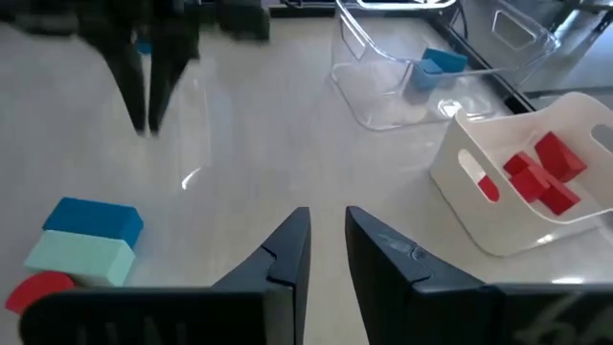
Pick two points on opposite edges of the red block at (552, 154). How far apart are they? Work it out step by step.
Real size ~ 5.5 cm
Edge pixels: (539, 141), (575, 175)
Size in pixels = sqrt((575 - 539)**2 + (175 - 141)**2) = 50 px
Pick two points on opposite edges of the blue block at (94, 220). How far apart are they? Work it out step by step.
Real size ~ 2.8 cm
Edge pixels: (91, 235), (98, 202)
Size in pixels = sqrt((98 - 91)**2 + (235 - 202)**2) = 34 px
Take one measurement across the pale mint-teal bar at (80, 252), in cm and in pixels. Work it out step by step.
Real size ~ 3.4 cm
Edge pixels: (76, 281), (83, 235)
Size in pixels = sqrt((83 - 76)**2 + (281 - 235)**2) = 47 px
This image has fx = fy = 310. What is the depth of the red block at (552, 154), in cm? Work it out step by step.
Depth = focal length * real size / size in pixels = 310 * 5.5 / 50 = 34.1 cm
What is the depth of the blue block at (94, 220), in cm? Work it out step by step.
Depth = focal length * real size / size in pixels = 310 * 2.8 / 34 = 25.5 cm
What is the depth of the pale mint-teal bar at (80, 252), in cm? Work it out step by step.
Depth = focal length * real size / size in pixels = 310 * 3.4 / 47 = 22.4 cm
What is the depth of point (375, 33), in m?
0.547
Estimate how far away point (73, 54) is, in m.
0.416
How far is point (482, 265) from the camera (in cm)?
29.3
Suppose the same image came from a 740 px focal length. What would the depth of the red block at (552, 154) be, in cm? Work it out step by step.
Depth = focal length * real size / size in pixels = 740 * 5.5 / 50 = 81.4 cm
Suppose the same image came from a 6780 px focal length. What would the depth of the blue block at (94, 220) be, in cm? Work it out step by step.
Depth = focal length * real size / size in pixels = 6780 * 2.8 / 34 = 558.4 cm
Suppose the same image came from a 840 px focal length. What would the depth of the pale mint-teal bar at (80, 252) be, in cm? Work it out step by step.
Depth = focal length * real size / size in pixels = 840 * 3.4 / 47 = 60.8 cm
